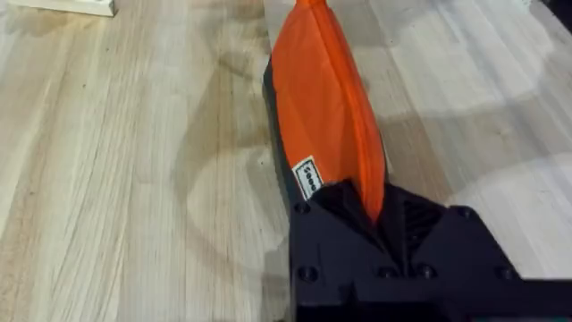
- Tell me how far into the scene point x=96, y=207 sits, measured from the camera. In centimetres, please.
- 26.2 centimetres.
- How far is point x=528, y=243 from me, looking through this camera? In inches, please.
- 10.4 inches.
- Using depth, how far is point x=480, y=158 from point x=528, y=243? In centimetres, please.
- 8.2 centimetres.
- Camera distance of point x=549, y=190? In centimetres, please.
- 29.1 centimetres.
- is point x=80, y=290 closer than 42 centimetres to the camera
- Yes.
